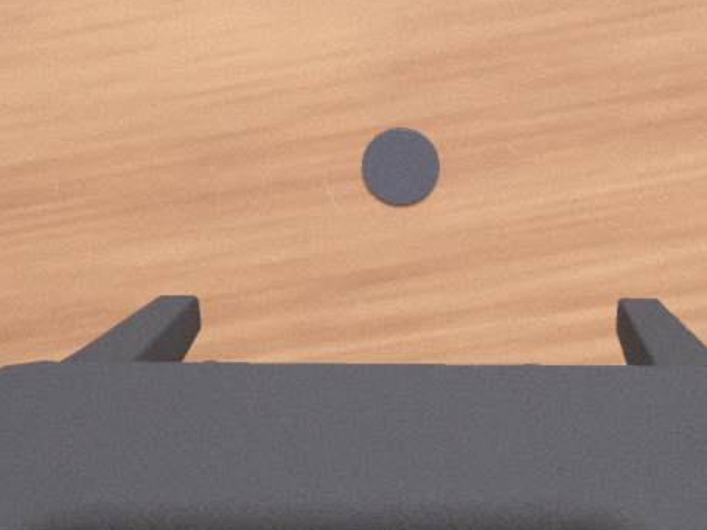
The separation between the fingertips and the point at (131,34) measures 149 millimetres.
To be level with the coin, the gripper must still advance 117 millimetres.
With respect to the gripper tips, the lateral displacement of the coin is 10 millimetres left.
